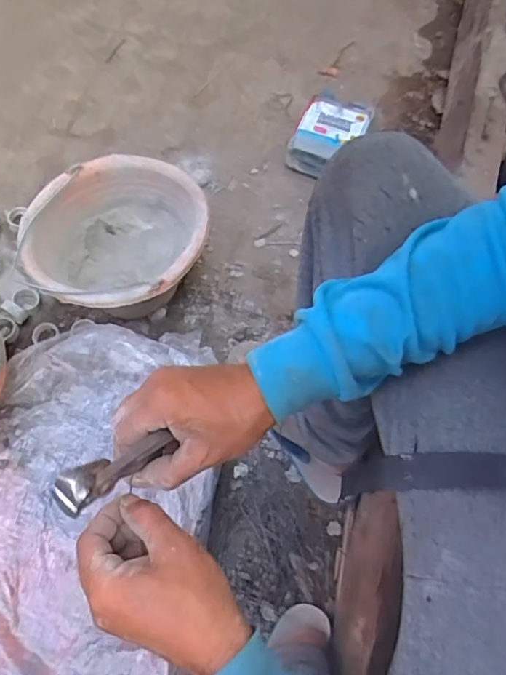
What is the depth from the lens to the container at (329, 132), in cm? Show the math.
Edges: (347, 102), (309, 177)
Physical size across the line of sight ~ 15.9 cm
Apparent size = sqrt((347 - 309)**2 + (177 - 102)**2) = 84 px
Focal length ~ 530 px
Distance = focal length * physical size / apparent size = 530 * 15.9 / 84 = 100.3 cm
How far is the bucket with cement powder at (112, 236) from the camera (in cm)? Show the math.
Edges: (18, 236), (207, 236)
Physical size across the line of sight ~ 29.3 cm
Apparent size = 207 - 18 = 189 px
Distance = focal length * physical size / apparent size = 530 * 29.3 / 189 = 82.2 cm
